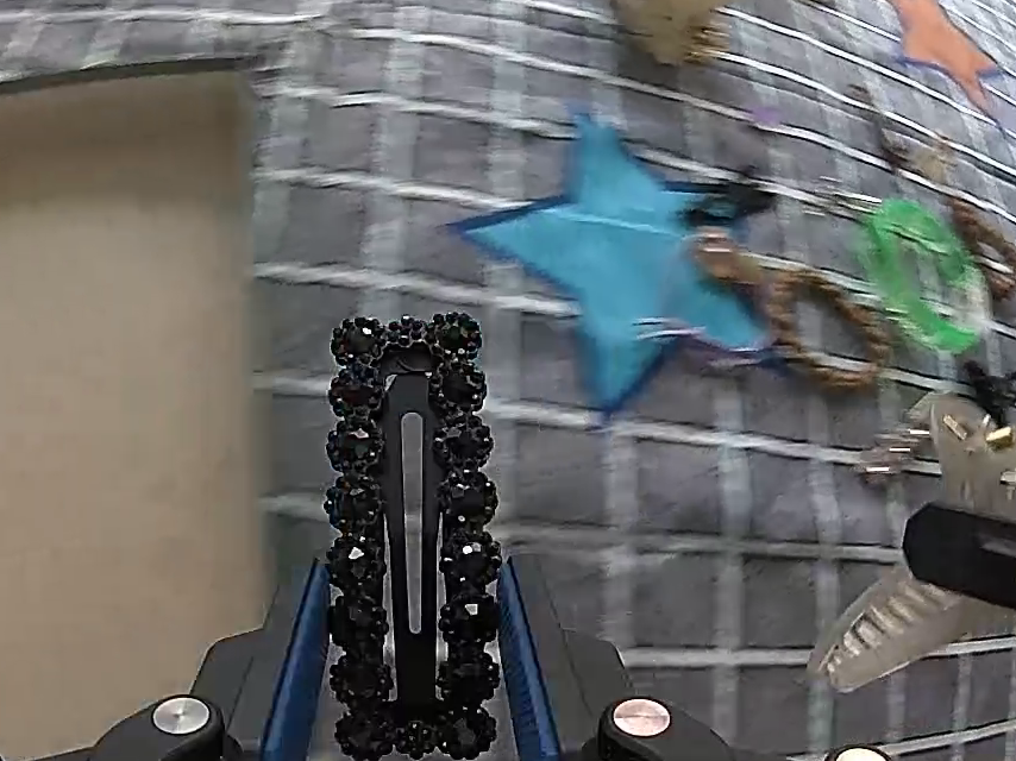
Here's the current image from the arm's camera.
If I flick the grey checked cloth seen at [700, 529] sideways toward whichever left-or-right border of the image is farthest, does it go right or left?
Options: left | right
left

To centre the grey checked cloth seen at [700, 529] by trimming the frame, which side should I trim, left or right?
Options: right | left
left

